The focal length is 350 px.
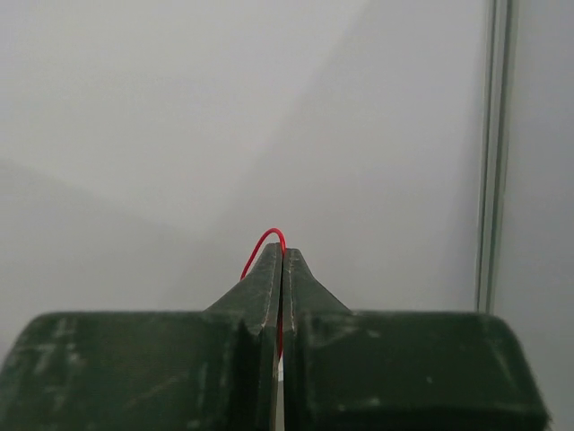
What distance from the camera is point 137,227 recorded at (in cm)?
65.7

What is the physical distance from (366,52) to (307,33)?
0.100 metres

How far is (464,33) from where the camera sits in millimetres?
559

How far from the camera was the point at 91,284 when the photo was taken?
70.0cm

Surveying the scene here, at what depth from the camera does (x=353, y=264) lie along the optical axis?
729 mm

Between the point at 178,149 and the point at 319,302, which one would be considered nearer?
the point at 319,302

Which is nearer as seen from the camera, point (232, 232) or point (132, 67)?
point (132, 67)

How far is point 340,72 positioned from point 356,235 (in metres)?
0.307

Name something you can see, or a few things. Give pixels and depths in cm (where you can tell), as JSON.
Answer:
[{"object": "plain pale wall", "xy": [179, 117], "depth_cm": 57.9}, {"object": "red cable", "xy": [273, 231]}]

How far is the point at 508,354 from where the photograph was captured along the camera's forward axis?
3.2 cm

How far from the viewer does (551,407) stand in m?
0.647

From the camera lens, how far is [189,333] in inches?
1.31

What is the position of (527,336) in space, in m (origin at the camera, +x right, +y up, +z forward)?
(0.463, -0.234, 0.672)

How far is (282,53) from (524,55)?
37.0 cm

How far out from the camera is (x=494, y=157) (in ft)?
2.070

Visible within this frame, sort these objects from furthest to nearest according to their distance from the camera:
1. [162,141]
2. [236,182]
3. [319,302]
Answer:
[236,182], [162,141], [319,302]

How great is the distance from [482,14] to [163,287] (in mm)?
749

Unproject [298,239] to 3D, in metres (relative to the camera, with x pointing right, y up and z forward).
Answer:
(0.019, -0.048, 0.693)
